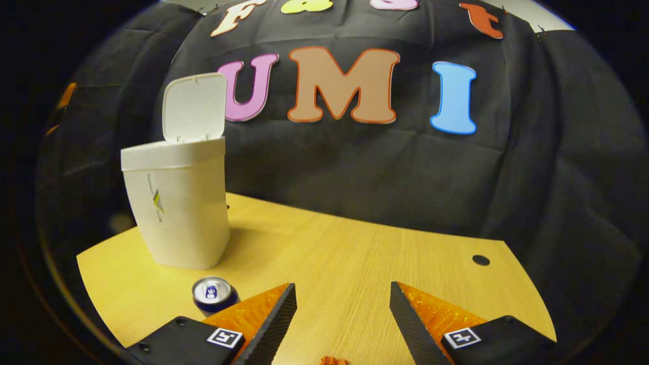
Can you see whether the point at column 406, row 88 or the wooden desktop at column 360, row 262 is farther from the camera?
The point at column 406, row 88.
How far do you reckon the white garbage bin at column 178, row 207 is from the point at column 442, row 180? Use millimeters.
710 millimeters.
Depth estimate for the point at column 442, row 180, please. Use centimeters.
61.3 centimeters.
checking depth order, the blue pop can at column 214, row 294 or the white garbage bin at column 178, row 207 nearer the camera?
The blue pop can.
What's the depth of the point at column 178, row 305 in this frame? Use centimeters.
24.2 centimeters.
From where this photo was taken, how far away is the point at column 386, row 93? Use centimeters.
61.3 centimeters.
